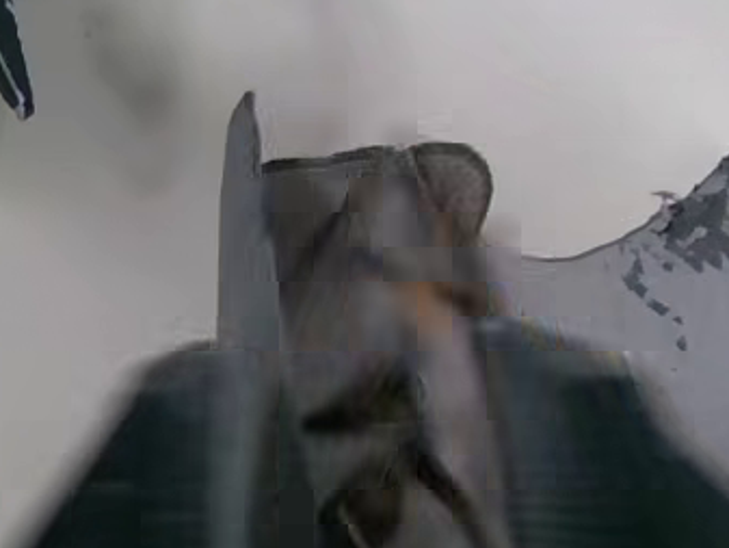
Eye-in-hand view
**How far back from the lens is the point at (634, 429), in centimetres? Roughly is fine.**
Roughly 8 cm from the viewpoint.

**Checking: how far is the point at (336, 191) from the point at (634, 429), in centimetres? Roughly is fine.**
It comes to 12 cm.

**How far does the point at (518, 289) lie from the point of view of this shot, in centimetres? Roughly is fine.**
Its depth is about 18 cm.

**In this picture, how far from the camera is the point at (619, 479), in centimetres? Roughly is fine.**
Looks like 7 cm.

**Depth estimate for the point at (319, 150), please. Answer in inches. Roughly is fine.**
Looks like 9 in.

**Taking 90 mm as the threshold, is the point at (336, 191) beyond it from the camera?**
Yes.

